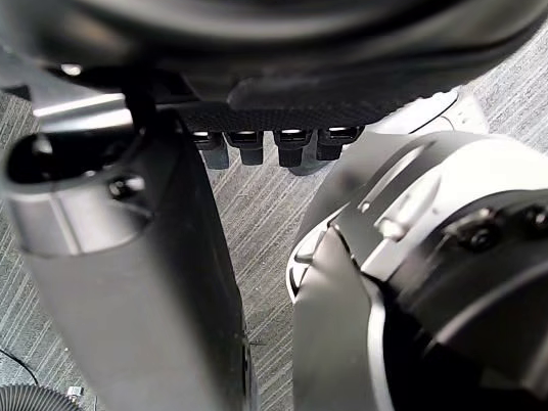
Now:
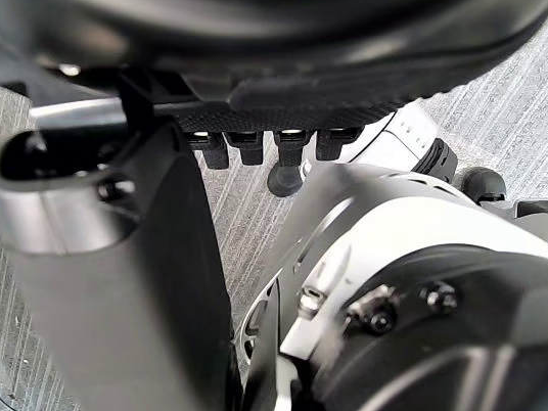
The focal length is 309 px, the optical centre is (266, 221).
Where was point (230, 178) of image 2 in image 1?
hidden
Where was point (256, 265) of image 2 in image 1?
[253, 237]
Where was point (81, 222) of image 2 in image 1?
moved
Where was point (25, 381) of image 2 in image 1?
out of view
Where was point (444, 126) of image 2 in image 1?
hidden
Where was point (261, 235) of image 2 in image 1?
[266, 208]
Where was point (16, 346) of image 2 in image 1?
out of view
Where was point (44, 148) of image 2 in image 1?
on the gripper
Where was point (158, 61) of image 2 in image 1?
on the gripper
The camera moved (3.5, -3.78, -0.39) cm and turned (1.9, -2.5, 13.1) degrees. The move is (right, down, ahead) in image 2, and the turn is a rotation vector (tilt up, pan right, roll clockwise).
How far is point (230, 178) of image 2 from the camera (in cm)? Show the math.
Match in image 1: hidden, so can't triangulate
Estimated depth: about 61.6 cm
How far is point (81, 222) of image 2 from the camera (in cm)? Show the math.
Match in image 1: it moved, so can't triangulate
Estimated depth: about 4.2 cm
